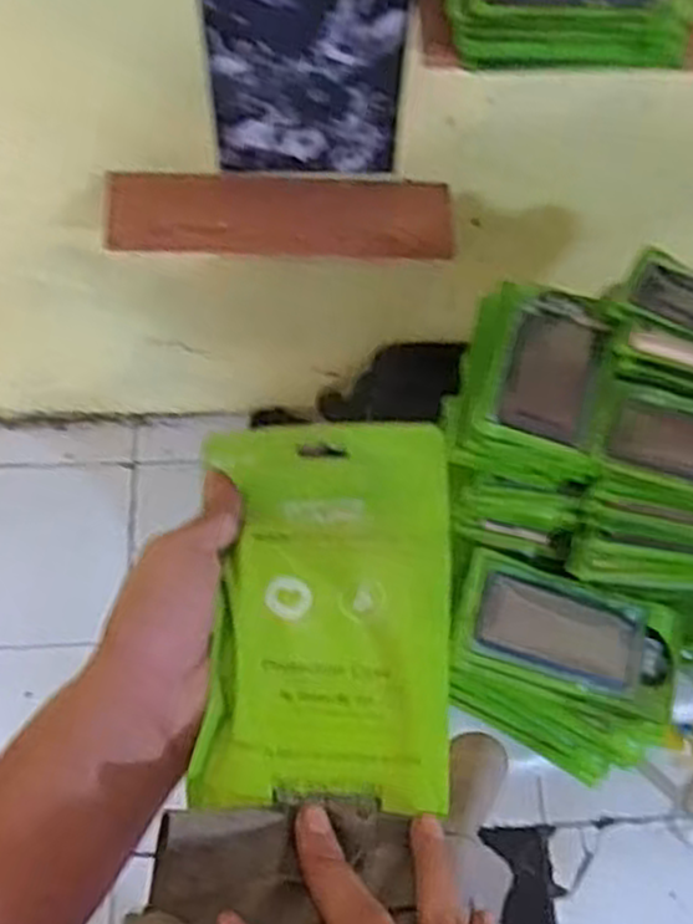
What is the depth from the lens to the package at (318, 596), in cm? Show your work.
Edges: (320, 423), (312, 798)
True size across the view ≈ 16.0 cm
Apparent size = √((320 - 312)² + (798 - 423)²) = 375 px
Focal length ≈ 960 px
Distance = focal length · true size / apparent size = 960 · 16.0 / 375 = 41.0 cm
